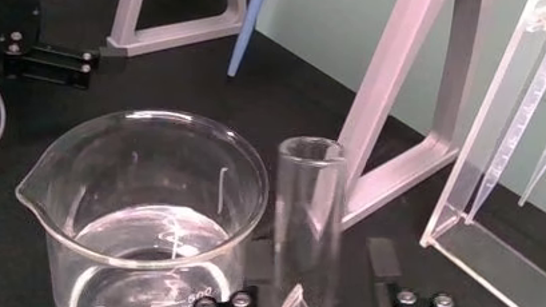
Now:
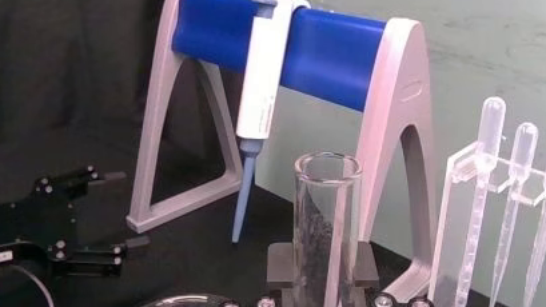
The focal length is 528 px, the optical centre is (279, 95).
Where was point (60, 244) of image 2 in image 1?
[16, 36]
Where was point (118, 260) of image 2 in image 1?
[86, 68]
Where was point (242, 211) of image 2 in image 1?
[244, 41]
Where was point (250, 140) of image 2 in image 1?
out of view
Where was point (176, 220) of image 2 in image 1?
[164, 52]
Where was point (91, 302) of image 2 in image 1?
[55, 120]
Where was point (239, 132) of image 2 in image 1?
out of view
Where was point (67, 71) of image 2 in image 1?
out of view
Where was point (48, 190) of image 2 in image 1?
out of view
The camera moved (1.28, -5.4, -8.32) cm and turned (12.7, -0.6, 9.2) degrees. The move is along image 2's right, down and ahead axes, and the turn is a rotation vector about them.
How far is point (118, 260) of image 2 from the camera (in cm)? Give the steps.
Same point in image 1: (86, 68)
Lens distortion: small
Without the rotation = (86, 68) rotated by (-12.7, 0.6, -9.2) degrees = (96, 217)
Shift in y = 217 - 260 = -43 px
Pixels from centre = 217 - 95 = 122 px
Depth = (focal length * move down - pixels from centre * move ahead) / shift = (528 * (-5.4) - 122 * (-8.32)) / (-43) = (-2851.2 - (-1015.04)) / (-43) = -1836.16 / (-43) = 42.7 cm
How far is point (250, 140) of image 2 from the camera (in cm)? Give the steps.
Same point in image 1: out of view, so can't triangulate
Depth ~ 45.5 cm
